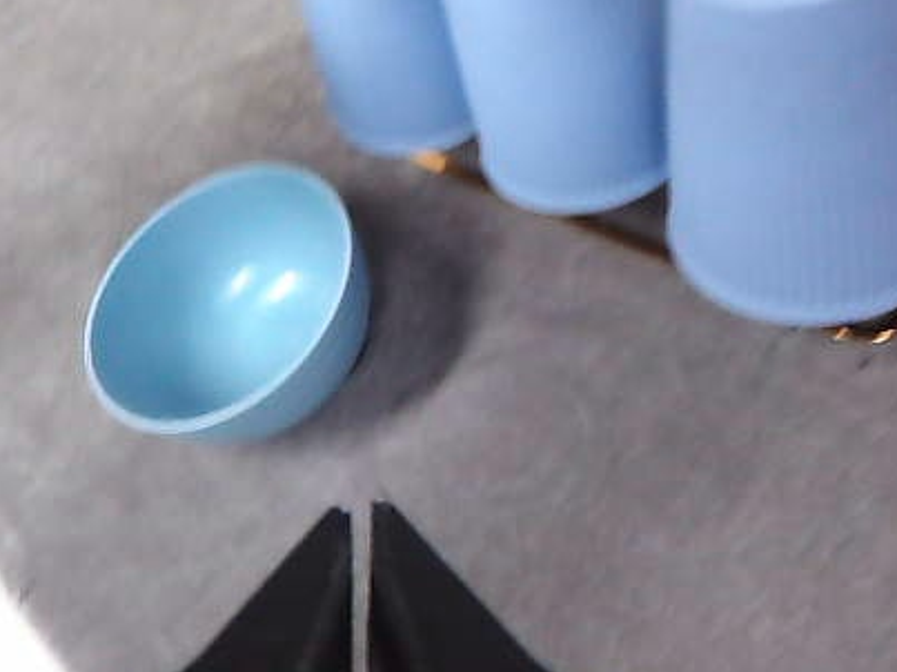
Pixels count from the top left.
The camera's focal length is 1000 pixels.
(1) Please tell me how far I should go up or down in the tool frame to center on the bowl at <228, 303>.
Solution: 8.7 centimetres down
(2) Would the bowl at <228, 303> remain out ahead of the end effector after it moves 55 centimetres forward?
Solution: no
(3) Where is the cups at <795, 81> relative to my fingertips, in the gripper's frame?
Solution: 10.2 centimetres to the right, 3.4 centimetres up, 13.4 centimetres forward
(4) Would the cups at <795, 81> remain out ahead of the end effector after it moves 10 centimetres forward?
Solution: yes
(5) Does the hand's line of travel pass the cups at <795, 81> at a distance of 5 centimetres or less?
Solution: no
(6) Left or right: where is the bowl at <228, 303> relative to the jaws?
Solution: left
